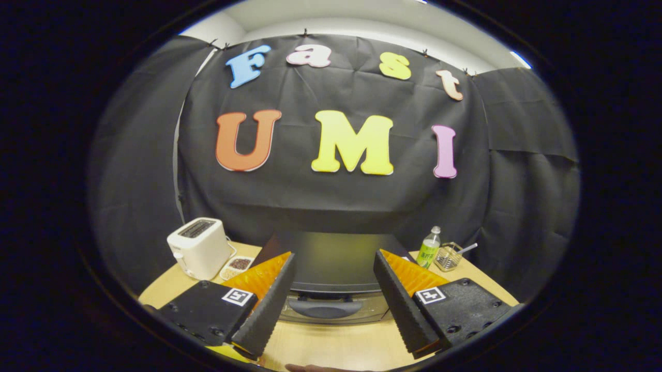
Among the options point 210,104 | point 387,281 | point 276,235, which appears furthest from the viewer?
point 210,104

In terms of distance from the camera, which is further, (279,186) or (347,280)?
(279,186)

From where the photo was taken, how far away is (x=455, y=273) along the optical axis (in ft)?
1.385

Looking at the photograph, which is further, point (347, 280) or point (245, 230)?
point (245, 230)

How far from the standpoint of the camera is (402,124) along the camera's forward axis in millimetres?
664

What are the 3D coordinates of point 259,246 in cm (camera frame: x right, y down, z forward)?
(-33.2, 27.2, 65.9)

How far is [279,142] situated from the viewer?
2.029 feet

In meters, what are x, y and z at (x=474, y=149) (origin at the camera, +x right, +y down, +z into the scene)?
(0.790, -0.284, 0.688)

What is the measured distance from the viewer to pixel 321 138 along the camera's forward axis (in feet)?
2.089

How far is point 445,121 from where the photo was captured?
657 mm

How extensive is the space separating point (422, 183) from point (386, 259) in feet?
2.177

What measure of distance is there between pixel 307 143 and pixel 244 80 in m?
0.537

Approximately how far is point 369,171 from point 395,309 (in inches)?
24.52

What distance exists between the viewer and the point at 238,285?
0.254 ft

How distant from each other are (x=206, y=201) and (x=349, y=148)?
27.26 inches

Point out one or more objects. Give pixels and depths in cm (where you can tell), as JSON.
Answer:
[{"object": "toaster oven", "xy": [331, 266], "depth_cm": 27.8}, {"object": "clear bottle", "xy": [429, 249]}, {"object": "small wire basket", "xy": [448, 258]}, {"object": "wooden table", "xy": [331, 343]}, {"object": "handle", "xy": [324, 308]}, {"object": "white pop-up toaster", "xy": [197, 247], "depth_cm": 30.3}]

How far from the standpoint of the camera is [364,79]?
624mm

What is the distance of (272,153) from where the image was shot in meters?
0.620
